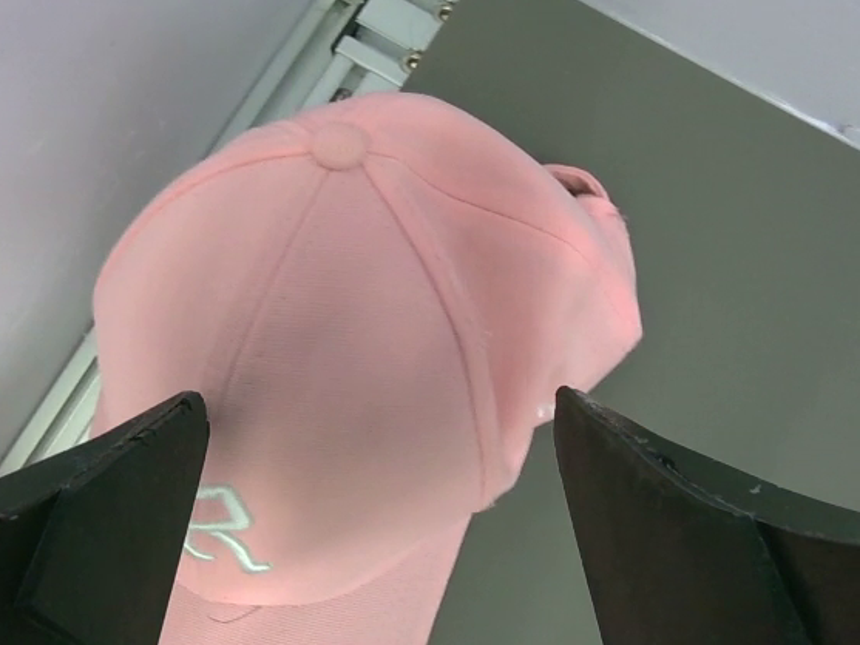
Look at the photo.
If the gripper were lined up over the pink cap @ x=377, y=289 but meant to reach the white logo @ x=240, y=520, which way should it shift in the image, right or left? left
If someone behind the camera can't find the white logo @ x=240, y=520, should I say check to the left or right of the pink cap @ x=377, y=289? left
